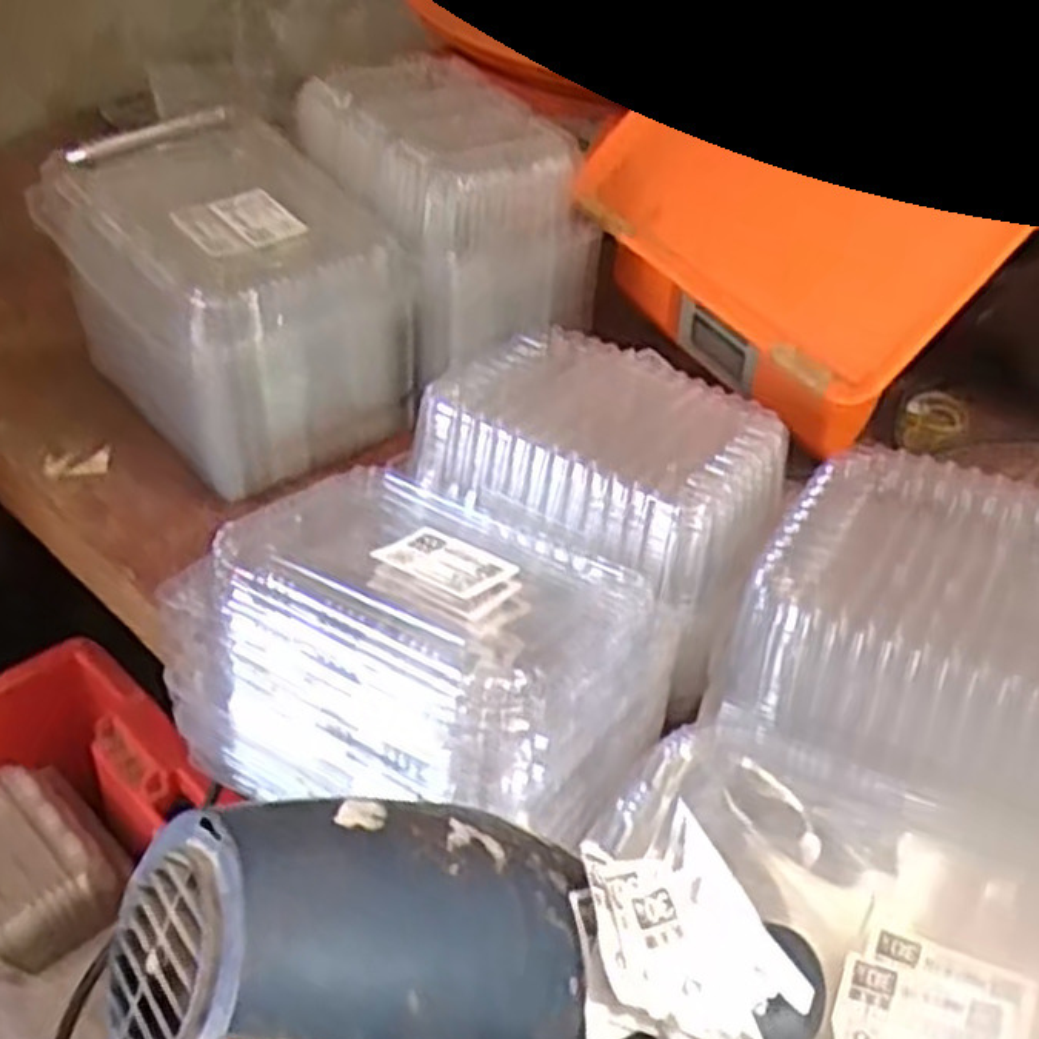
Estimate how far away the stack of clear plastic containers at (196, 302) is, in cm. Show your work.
Opposite edges: (167, 119), (314, 469)
Real span: about 26.5 cm
Span in pixels = sqrt((314 - 167)^2 + (469 - 119)^2) = 380 px
Focal length: about 1150 px
Depth = focal length * real span / span in pixels = 1150 * 26.5 / 380 = 80.2 cm
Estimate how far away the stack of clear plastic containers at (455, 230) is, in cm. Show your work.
Opposite edges: (310, 78), (424, 388)
Real span: about 24.9 cm
Span in pixels = sqrt((424 - 310)^2 + (388 - 78)^2) = 330 px
Depth = focal length * real span / span in pixels = 1150 * 24.9 / 330 = 86.8 cm
